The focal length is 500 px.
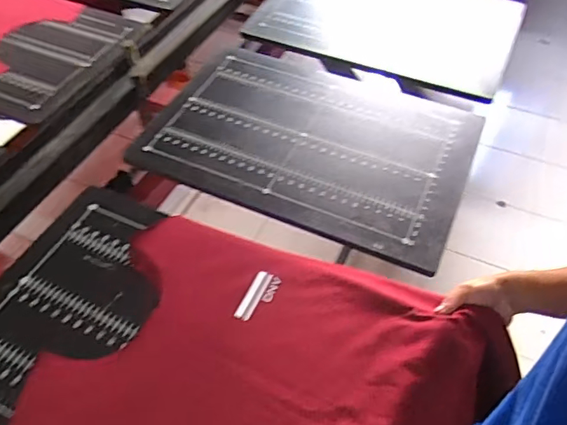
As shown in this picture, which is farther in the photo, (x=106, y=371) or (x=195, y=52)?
(x=195, y=52)

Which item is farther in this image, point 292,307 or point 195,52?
point 195,52

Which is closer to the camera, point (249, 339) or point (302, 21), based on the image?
point (249, 339)

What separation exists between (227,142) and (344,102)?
259mm

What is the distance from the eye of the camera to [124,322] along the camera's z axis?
0.734m

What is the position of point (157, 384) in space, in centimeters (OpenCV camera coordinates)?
(-16.8, 22.9, 67.3)

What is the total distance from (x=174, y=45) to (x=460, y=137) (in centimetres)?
67.2

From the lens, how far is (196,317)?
734mm

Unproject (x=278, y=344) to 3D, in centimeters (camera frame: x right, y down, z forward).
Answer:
(-0.8, 18.4, 70.5)

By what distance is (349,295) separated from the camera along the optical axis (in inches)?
29.57

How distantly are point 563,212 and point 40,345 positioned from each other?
6.505ft

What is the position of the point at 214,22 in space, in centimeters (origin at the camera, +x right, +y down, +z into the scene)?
(-17.2, -47.4, 126.0)

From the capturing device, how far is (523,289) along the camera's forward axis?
709mm

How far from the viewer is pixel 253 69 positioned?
114.2 cm

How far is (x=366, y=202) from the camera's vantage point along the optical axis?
877 millimetres

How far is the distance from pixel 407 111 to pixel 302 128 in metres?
0.226

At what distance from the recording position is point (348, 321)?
0.722 meters

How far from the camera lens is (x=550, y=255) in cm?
189.3

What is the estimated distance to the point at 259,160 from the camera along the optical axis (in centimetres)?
94.3

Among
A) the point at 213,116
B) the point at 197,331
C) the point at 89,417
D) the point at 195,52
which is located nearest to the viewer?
the point at 89,417

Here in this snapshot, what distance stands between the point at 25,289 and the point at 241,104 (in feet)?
1.768

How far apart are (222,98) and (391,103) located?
35.9cm

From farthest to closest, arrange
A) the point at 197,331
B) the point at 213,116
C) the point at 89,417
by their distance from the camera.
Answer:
the point at 213,116, the point at 197,331, the point at 89,417
